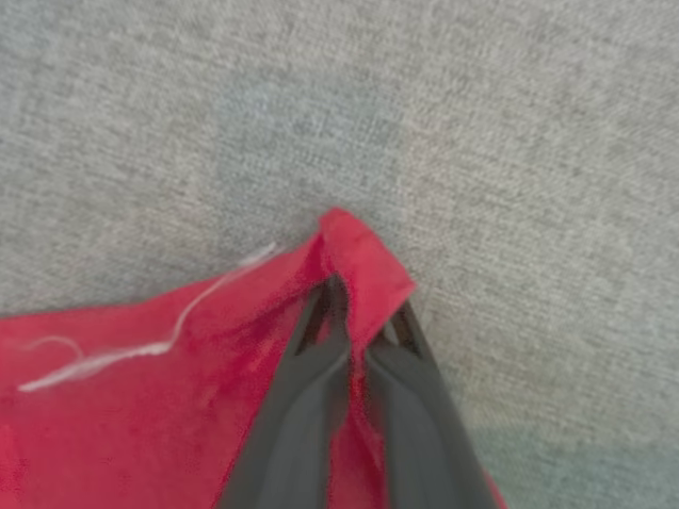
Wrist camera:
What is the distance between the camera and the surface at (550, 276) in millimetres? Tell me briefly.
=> Its depth is about 98 mm.
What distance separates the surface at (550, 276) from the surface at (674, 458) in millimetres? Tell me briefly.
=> About 44 mm apart.
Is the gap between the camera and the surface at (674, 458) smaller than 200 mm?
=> yes
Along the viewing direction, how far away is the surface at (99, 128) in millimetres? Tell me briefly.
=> The surface at (99, 128) sits about 93 mm away.
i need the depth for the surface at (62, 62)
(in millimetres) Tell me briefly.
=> The camera is 92 mm from the surface at (62, 62).
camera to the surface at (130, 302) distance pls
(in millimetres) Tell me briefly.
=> The camera is 97 mm from the surface at (130, 302).
